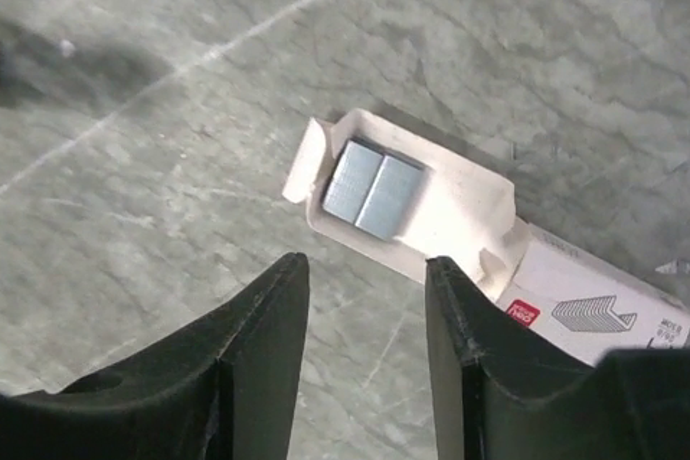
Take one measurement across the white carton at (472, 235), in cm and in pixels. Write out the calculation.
Real size ≈ 13.0 cm
Opposite edges: (300, 149), (683, 341)
Size in pixels = √((683 - 300)² + (341 - 149)²) = 428 px
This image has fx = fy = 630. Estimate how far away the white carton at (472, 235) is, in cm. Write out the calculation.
Depth = focal length · real size / size in pixels = 630 · 13.0 / 428 = 19.1 cm
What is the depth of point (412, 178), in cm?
20.0
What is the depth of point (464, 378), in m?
0.075
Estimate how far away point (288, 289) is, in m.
0.120
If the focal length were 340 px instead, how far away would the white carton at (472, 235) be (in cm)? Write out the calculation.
Depth = focal length · real size / size in pixels = 340 · 13.0 / 428 = 10.3 cm
